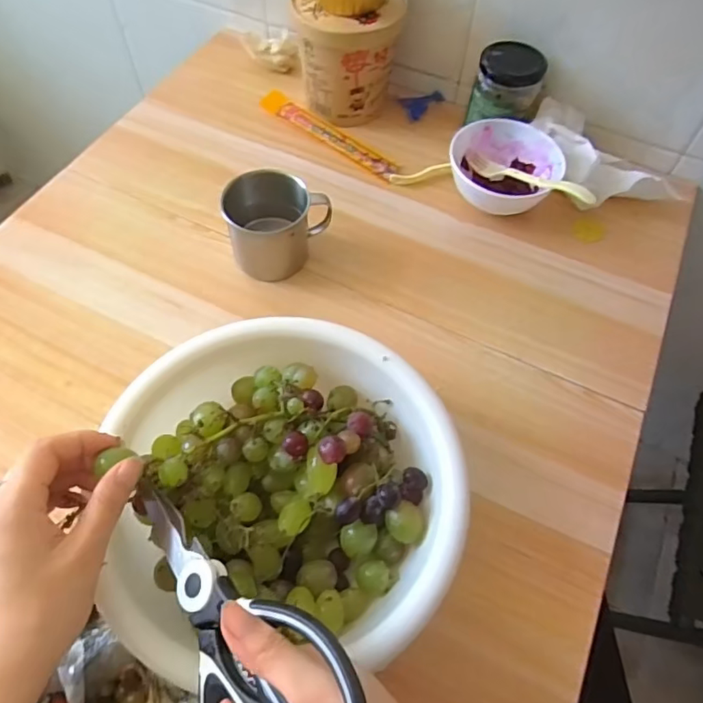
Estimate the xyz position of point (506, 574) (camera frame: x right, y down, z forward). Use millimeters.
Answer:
(108, 155, 381)

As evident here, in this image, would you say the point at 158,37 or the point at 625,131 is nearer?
the point at 625,131

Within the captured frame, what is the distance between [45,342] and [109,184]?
189mm

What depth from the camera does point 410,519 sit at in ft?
1.16

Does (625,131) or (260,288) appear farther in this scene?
(625,131)

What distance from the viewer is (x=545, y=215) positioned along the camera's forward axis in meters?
0.55

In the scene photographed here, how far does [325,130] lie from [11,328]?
0.37 meters

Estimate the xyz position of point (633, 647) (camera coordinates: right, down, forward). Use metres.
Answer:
(0.404, 0.423, 0.782)

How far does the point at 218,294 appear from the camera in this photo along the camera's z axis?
0.49 meters

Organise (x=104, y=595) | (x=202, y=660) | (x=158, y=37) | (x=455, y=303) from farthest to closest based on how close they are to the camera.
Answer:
(x=158, y=37) > (x=455, y=303) > (x=104, y=595) > (x=202, y=660)

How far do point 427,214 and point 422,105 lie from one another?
15.1 centimetres

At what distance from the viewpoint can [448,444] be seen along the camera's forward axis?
0.35m

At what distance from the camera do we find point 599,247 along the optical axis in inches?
21.16

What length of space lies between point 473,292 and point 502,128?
19.0cm

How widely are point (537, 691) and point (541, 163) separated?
0.46 metres

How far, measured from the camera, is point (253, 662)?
225 millimetres

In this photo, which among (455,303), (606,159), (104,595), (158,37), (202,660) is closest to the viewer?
(202,660)

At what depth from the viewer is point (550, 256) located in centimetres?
51.8

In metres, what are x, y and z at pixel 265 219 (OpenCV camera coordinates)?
(-0.076, -0.117, 0.483)

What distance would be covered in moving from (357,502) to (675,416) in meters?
0.73

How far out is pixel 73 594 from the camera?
0.26 metres

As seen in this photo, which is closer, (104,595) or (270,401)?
(104,595)

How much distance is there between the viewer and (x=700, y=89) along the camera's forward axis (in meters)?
0.51
